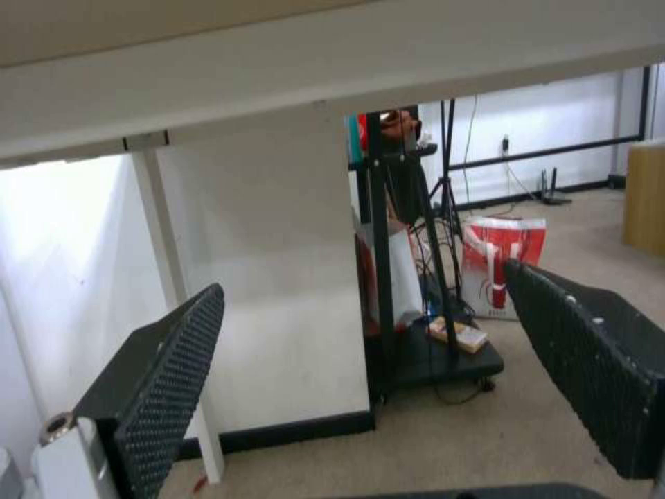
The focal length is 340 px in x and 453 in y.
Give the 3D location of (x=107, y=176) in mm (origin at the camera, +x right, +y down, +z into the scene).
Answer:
(-562, -151, 819)

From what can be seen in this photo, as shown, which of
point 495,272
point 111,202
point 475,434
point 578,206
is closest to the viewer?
point 111,202

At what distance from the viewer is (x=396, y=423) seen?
1.005m

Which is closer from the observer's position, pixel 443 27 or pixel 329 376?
pixel 443 27

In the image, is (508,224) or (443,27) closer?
(443,27)

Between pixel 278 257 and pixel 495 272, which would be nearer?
pixel 278 257

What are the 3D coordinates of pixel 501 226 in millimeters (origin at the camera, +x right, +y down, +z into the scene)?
(660, -93, 1352)

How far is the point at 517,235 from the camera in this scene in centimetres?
131.4

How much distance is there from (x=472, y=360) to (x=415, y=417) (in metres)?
0.231

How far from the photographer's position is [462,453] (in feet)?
2.898

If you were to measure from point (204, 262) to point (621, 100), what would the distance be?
3540 millimetres

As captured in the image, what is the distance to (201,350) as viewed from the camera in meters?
0.097

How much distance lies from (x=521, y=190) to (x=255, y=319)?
9.414ft

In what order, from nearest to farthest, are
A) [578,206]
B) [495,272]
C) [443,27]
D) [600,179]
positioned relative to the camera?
[443,27] < [495,272] < [578,206] < [600,179]

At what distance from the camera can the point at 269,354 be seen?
0.938 m

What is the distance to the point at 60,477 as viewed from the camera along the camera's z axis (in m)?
0.058

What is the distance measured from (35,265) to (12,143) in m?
0.810

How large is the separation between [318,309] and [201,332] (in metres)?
0.824

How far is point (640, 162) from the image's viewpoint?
1.756 meters

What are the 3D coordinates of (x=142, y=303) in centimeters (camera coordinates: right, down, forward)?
(-51.5, 9.1, 89.0)

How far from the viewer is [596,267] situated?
1704 mm

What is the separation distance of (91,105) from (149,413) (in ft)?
0.816

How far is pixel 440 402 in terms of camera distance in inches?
41.47
